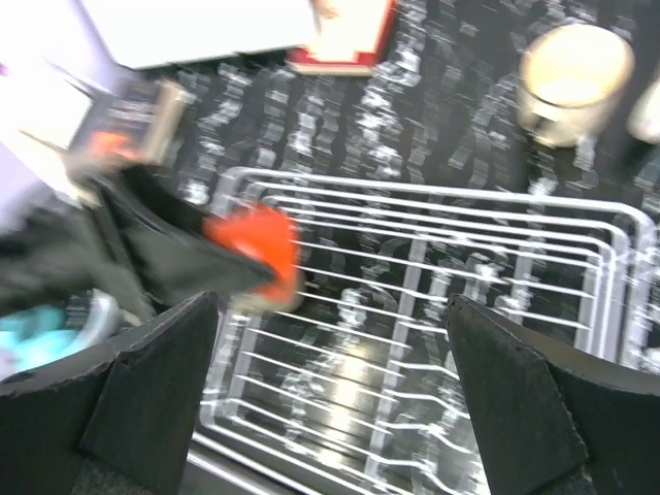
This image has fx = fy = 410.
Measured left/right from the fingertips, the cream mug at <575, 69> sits 9.4 inches to the right.
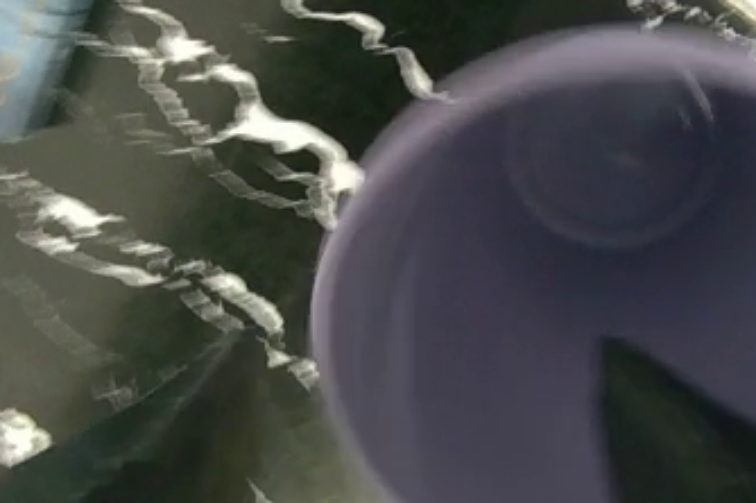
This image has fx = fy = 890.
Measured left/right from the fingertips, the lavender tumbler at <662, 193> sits 2.3 inches to the right.
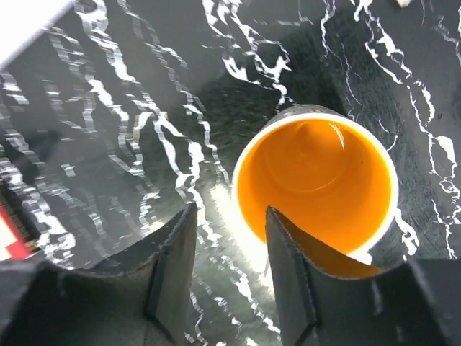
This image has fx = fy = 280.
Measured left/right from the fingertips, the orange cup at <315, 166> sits 3.1 inches to the right.
